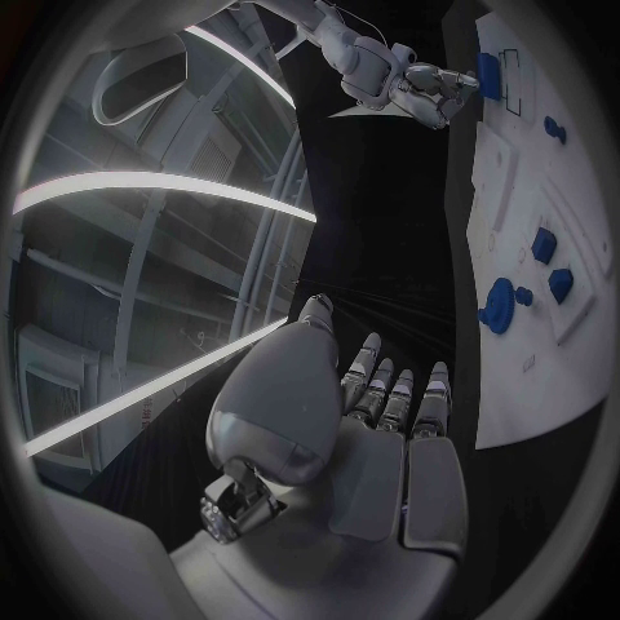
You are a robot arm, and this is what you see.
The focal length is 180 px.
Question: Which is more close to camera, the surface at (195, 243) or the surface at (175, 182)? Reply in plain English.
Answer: Going with the surface at (175, 182).

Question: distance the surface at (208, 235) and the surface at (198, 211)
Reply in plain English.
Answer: That's roughly 1.0 feet.

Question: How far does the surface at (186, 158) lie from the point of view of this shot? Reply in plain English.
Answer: That's 5.4 feet.

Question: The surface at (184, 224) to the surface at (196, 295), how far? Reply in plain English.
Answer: Roughly 2.6 feet in a straight line.

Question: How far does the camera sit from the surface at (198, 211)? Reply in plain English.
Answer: I'd say 6.2 feet.

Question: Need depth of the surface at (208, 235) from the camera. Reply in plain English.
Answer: I'd estimate 6.9 feet.

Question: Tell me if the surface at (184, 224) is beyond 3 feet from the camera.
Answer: yes

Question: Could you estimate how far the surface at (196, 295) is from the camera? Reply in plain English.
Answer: 7.1 feet.

